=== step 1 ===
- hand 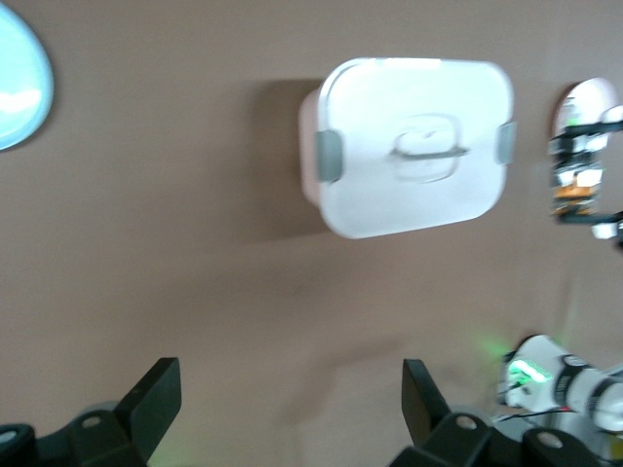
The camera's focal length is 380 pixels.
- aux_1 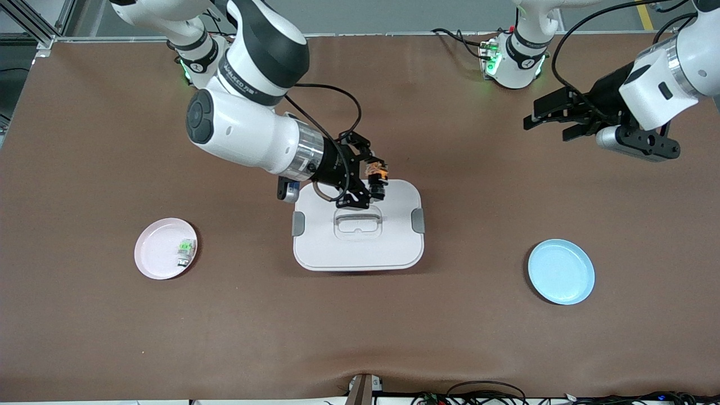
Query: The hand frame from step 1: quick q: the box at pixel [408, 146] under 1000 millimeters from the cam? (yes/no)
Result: Yes
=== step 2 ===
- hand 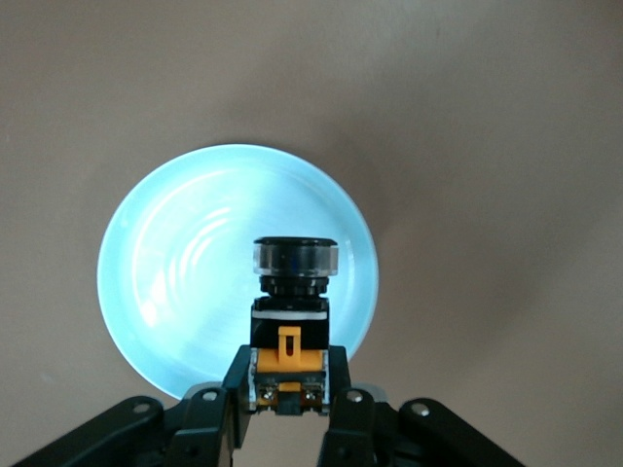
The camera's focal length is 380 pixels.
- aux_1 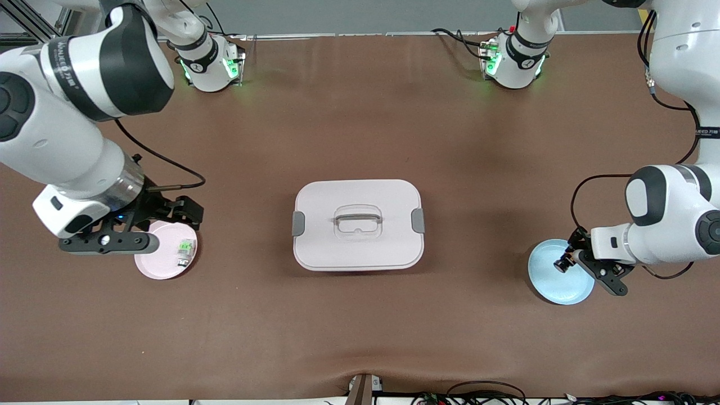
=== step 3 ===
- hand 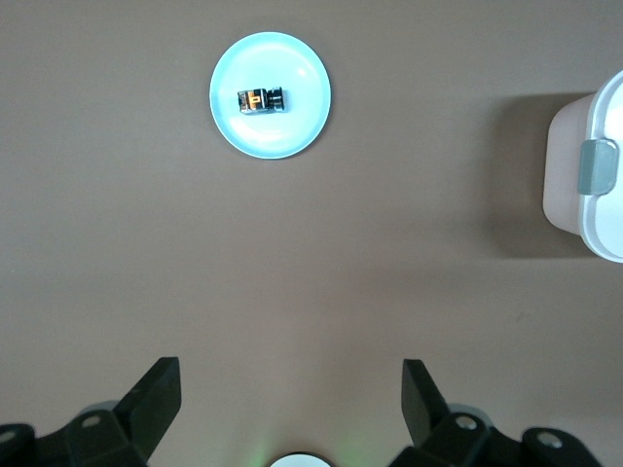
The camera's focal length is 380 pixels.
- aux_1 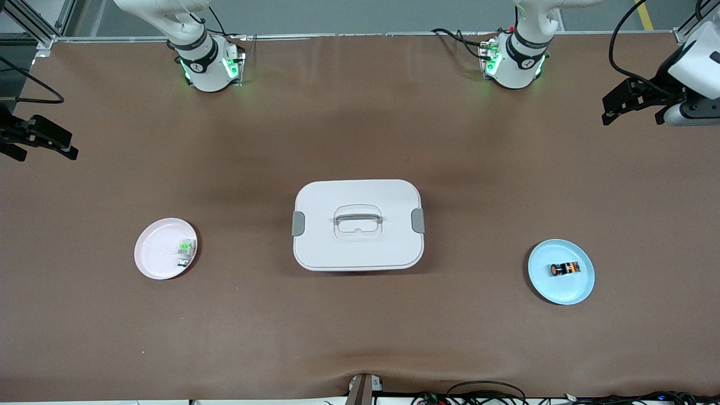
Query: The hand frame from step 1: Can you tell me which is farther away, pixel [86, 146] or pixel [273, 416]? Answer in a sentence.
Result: I think pixel [273, 416].
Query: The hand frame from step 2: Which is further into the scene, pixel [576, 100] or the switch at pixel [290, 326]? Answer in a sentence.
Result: Pixel [576, 100] sits farther back.
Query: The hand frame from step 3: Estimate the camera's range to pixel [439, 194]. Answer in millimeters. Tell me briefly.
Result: Maybe 605 millimeters.
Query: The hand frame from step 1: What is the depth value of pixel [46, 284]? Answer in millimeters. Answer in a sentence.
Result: I'd estimate 530 millimeters.
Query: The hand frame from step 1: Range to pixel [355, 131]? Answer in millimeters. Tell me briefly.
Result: 492 millimeters, roughly.
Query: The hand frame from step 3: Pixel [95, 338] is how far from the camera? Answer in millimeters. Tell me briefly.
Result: About 671 millimeters.
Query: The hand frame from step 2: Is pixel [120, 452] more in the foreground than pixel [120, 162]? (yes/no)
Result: Yes
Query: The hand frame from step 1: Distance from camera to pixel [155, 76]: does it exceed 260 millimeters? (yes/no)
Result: Yes
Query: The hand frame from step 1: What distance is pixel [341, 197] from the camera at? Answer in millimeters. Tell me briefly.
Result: Somewhere near 506 millimeters.
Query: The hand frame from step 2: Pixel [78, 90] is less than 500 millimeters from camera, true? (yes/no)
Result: Yes
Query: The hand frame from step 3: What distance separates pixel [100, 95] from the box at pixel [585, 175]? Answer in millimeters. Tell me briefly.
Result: Best guess: 699 millimeters.
